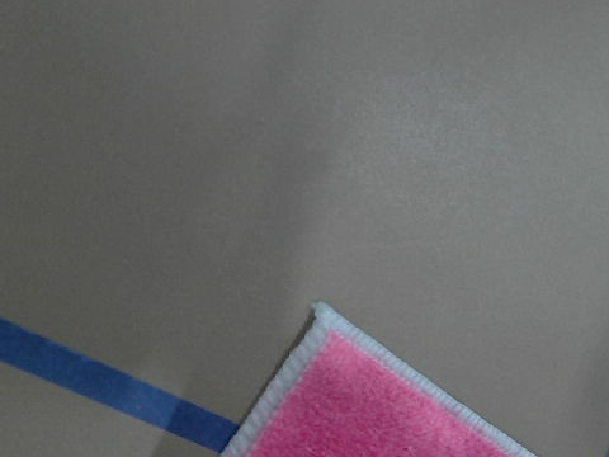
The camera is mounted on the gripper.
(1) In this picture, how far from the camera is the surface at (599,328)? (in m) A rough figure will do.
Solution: 0.24m
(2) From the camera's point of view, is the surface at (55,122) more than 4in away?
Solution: yes
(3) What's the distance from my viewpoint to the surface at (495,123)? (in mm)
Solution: 222mm
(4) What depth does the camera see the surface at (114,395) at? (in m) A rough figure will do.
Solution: 0.17m
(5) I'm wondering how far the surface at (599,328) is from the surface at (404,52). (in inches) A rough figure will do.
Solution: 6in
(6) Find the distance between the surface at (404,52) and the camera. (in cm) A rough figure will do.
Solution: 21cm
